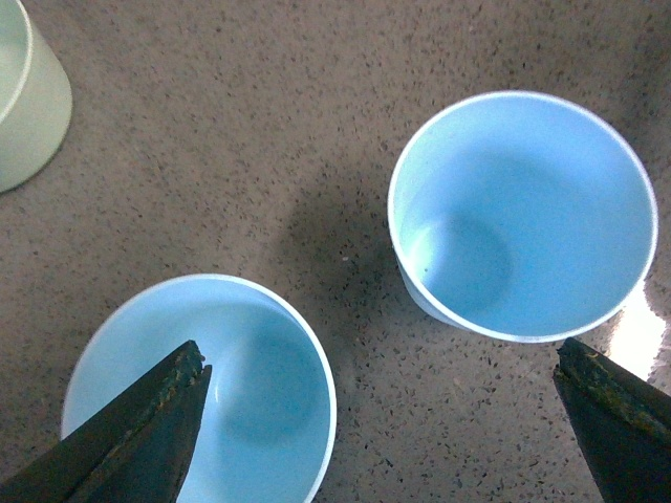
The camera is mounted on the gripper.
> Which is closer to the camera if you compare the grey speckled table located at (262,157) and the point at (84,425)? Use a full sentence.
The grey speckled table located at (262,157) and the point at (84,425) differ in depth, and the closer of them is the point at (84,425).
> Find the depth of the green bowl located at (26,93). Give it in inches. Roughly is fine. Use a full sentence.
The depth of the green bowl located at (26,93) is 8 in.
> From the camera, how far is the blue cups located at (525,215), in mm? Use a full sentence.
The blue cups located at (525,215) has a depth from the camera of 176 mm.
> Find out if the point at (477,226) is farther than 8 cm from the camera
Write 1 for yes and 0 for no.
1
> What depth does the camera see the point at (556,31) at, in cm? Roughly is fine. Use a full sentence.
The point at (556,31) is at a depth of 23 cm.
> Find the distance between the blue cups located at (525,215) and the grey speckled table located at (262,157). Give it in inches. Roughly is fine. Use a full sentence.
The distance separating the blue cups located at (525,215) and the grey speckled table located at (262,157) is roughly 5 in.
